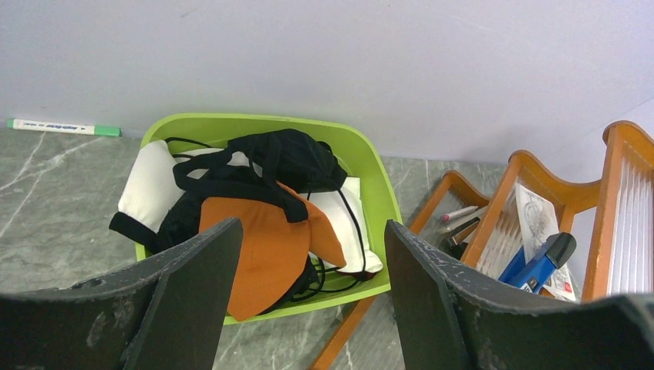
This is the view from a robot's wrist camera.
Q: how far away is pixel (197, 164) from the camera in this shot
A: 14.9 inches
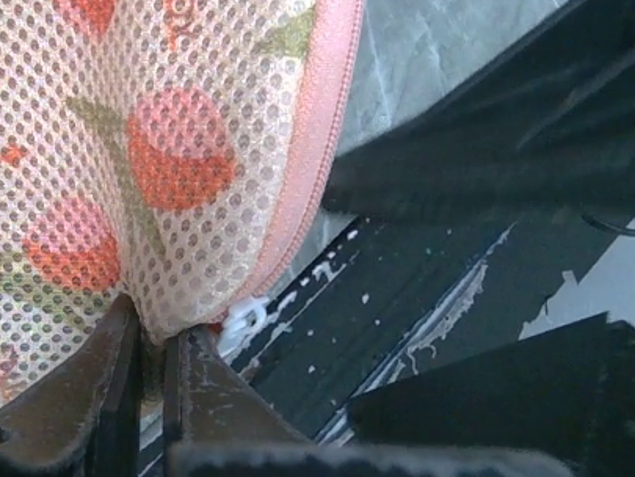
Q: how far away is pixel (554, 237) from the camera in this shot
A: 15.1 inches
